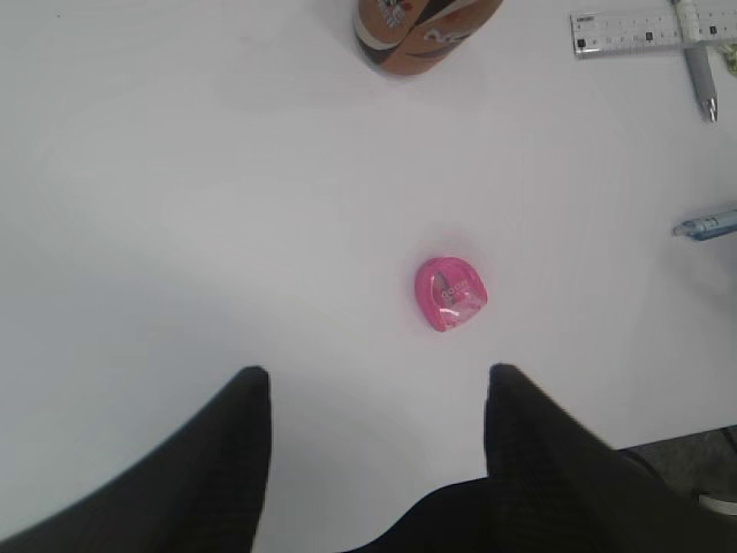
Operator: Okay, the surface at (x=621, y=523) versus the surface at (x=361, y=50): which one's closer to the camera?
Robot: the surface at (x=621, y=523)
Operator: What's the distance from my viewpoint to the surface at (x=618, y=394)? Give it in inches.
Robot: approximately 14.8 inches
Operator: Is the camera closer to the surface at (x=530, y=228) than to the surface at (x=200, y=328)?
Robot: nope
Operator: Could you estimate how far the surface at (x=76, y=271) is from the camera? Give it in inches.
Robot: approximately 11.0 inches
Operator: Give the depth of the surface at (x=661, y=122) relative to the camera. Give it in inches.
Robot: approximately 15.3 inches
